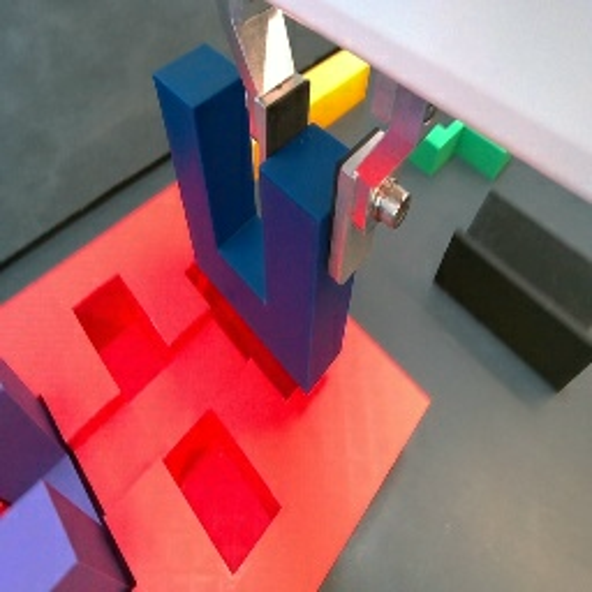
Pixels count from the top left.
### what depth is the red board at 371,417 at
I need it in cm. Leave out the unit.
21.5

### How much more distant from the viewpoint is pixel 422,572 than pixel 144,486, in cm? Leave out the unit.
3.5

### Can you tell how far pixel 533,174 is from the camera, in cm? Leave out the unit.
41.9

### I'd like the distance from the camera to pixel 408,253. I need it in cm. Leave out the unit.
35.1

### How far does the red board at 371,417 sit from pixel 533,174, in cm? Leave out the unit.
35.2

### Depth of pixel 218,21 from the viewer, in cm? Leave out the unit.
41.5

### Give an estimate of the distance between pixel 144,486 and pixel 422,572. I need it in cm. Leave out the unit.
17.3

